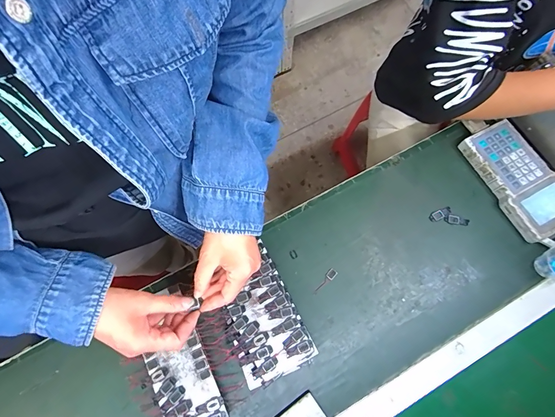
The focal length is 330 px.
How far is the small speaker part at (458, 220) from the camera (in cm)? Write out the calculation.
Edge pixels: (445, 217), (468, 223)
True span ≈ 4.2 cm
Apparent span = √((468 - 445)² + (223 - 217)²) = 24 px
Distance = focal length × true span / apparent span = 330 × 4.2 / 24 = 57.8 cm
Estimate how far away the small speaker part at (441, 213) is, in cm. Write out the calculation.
Edge pixels: (429, 218), (451, 211)
True span ≈ 4.0 cm
Apparent span = √((451 - 429)² + (218 - 211)²) = 23 px
Distance = focal length × true span / apparent span = 330 × 4.0 / 23 = 57.4 cm
